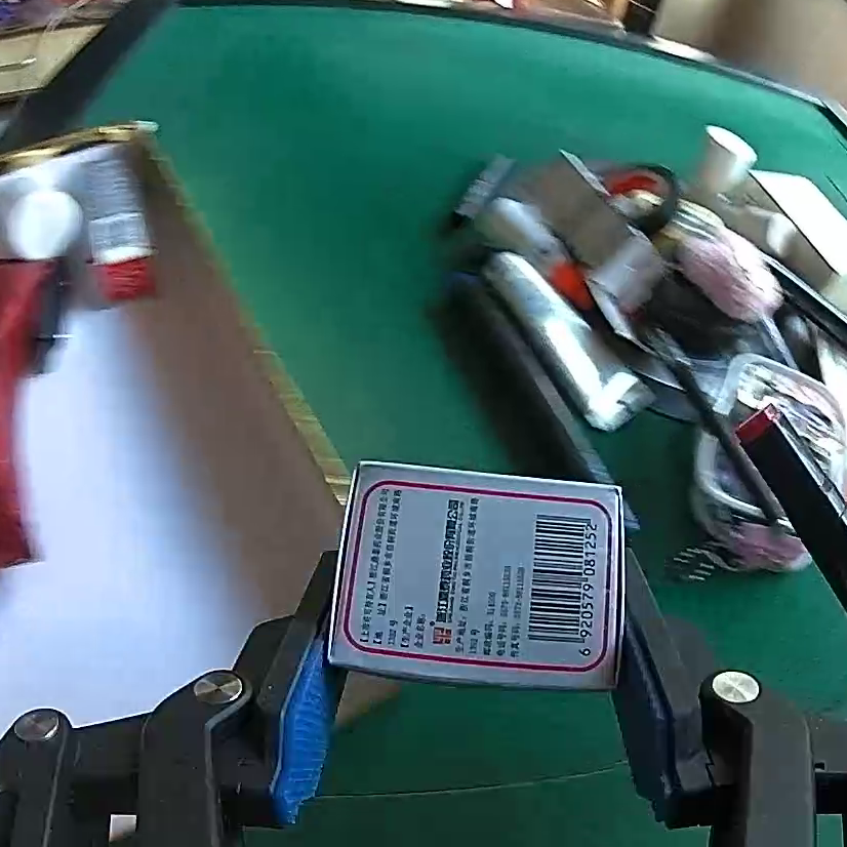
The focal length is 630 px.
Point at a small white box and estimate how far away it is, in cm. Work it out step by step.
Pixel: (481, 573)
Edge pixels: (338, 565), (623, 595)
Size in pixels = √((623 − 338)² + (595 − 565)²) = 287 px
Real size ≈ 4.5 cm
Distance from the camera = focal length × real size / size in pixels = 630 × 4.5 / 287 = 9.9 cm
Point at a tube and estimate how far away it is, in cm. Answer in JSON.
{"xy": [115, 214], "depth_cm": 24.2}
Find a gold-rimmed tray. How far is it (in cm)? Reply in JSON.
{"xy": [305, 404], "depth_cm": 23.9}
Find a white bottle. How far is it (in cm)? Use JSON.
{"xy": [43, 219], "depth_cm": 23.2}
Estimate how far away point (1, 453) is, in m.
0.174
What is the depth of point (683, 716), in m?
0.072
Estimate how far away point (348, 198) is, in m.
0.325
